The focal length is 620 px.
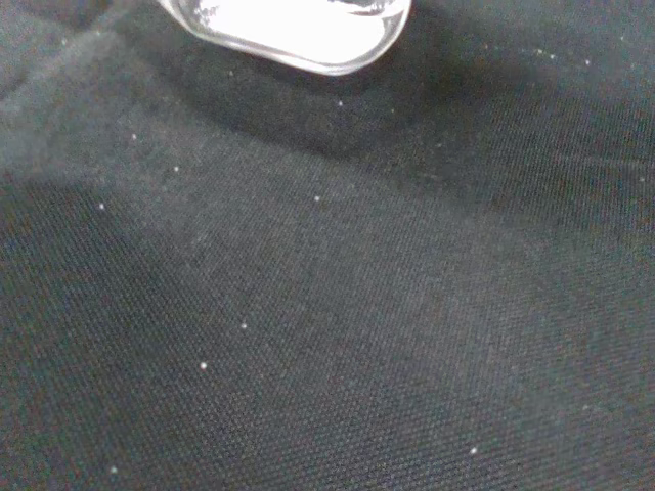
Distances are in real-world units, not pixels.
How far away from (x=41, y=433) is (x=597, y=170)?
0.368ft

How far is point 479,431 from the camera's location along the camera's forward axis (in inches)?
3.73

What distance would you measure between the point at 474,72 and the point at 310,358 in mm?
84

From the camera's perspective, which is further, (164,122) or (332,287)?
(164,122)

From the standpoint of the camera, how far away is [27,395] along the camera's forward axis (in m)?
0.097

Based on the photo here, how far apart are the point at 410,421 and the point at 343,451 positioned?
0.45 inches

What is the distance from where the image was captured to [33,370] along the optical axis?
99 mm

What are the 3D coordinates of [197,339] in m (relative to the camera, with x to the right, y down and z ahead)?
(-0.022, 0.015, 0.103)

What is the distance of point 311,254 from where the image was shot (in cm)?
11.4

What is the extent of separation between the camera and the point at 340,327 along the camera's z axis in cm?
10.5

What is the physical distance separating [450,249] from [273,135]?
0.045 m

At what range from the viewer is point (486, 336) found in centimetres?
10.5

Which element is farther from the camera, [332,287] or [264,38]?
[264,38]

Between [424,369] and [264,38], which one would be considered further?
[264,38]

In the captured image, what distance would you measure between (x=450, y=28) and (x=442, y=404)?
0.329 ft

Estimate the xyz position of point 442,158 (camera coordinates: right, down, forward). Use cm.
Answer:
(2.3, -1.8, 13.0)

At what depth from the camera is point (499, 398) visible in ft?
0.322

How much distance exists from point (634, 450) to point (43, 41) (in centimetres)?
14.9

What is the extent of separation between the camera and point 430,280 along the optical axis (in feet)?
0.365

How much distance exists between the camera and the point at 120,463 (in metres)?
0.091

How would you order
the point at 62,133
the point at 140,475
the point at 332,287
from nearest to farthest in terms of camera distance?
the point at 140,475 < the point at 332,287 < the point at 62,133

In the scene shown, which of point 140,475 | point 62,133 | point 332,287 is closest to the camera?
point 140,475

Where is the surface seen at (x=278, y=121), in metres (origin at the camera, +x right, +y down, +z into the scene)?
(-0.011, -0.027, 0.136)
